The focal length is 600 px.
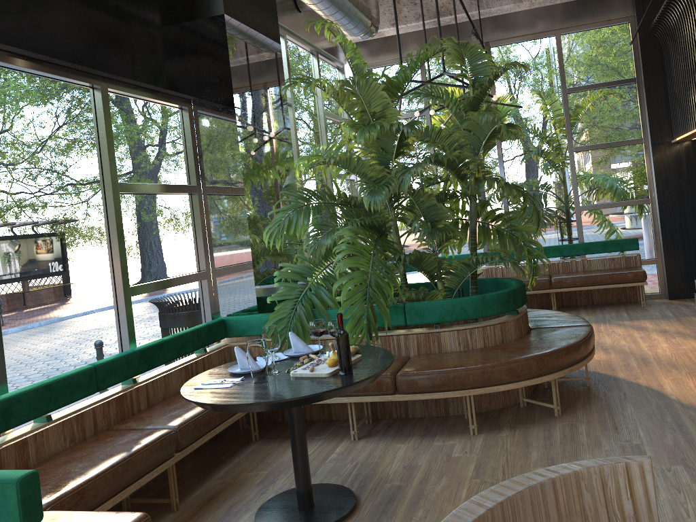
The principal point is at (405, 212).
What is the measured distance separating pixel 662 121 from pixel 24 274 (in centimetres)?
722

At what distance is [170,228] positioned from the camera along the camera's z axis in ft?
15.1

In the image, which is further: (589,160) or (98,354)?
(589,160)

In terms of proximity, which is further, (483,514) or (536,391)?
(536,391)

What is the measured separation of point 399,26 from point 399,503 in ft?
20.5

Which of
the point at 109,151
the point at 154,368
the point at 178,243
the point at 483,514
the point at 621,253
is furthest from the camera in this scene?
the point at 621,253

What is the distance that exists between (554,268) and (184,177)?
522cm

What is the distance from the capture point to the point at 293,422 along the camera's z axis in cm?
315

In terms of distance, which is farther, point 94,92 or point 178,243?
point 178,243

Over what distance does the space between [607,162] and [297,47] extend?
4.37m

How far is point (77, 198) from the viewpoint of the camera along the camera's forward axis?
3741 mm

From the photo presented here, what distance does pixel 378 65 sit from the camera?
8910 mm

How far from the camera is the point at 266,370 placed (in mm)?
2971

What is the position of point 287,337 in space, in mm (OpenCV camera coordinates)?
(-876, 924, 4470)

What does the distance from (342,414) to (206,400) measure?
1983 millimetres

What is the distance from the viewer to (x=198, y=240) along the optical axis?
193 inches

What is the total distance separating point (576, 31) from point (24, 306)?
728 cm

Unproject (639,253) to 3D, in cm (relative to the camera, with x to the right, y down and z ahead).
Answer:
(309, 54, 798)

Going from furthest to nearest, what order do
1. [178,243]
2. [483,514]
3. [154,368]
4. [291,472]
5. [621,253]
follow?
[621,253]
[178,243]
[154,368]
[291,472]
[483,514]

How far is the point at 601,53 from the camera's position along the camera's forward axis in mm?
8204

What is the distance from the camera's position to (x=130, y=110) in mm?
4304

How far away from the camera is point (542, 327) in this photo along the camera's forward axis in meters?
4.86

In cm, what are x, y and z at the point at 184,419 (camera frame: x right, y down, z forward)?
(-127, 119, 348)
